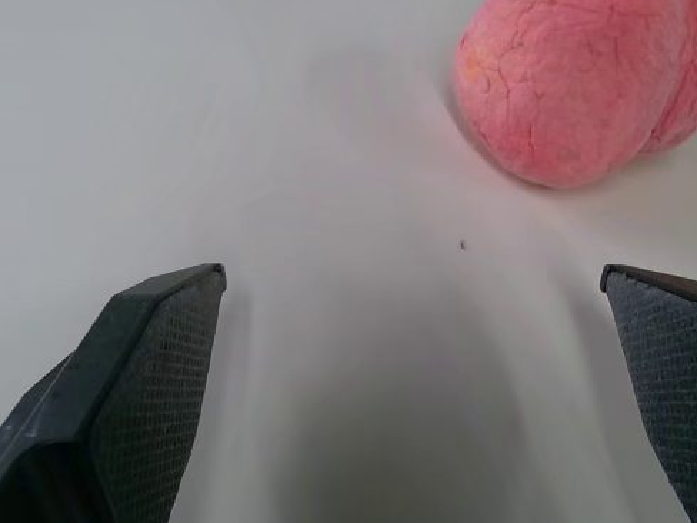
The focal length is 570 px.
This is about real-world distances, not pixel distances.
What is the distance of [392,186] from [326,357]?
5.5cm

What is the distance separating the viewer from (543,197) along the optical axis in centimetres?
15.0

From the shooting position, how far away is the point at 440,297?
0.411 ft

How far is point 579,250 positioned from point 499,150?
0.110 ft

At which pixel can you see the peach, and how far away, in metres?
[600, 46], 0.123 metres

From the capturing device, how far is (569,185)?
146mm

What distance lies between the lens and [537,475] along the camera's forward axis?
3.99 inches

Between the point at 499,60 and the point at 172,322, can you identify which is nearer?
the point at 172,322

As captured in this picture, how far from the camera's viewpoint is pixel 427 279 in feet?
0.424

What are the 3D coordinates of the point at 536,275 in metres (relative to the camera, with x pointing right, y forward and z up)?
(0.044, 0.132, -0.003)

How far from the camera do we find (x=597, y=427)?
0.354 ft

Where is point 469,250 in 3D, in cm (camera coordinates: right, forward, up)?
(2.9, 13.7, 0.3)

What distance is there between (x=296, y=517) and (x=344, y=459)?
0.042ft

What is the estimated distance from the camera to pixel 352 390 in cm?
10.9

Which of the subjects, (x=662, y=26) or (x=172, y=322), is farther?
(x=662, y=26)

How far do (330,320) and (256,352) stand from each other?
17mm

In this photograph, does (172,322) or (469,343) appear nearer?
(172,322)

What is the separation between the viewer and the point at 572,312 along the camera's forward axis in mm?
125
